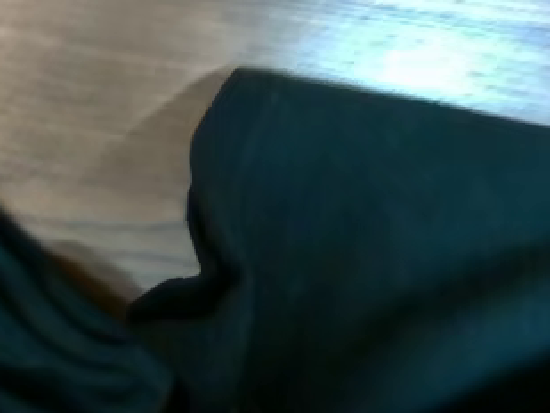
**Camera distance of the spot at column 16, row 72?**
22.5 cm

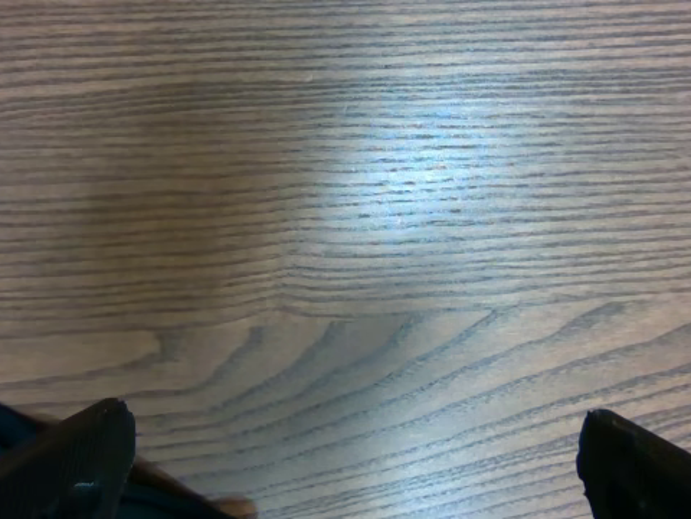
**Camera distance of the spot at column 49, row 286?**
17.6 cm

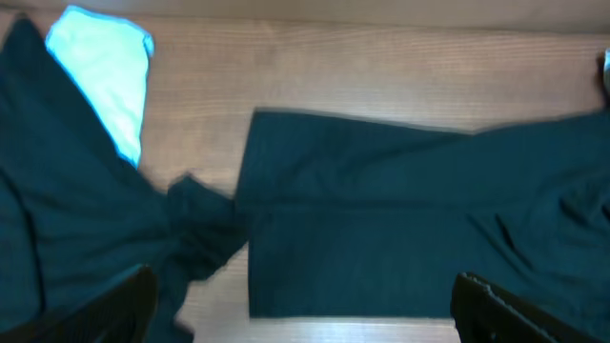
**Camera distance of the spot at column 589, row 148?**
48.0 cm

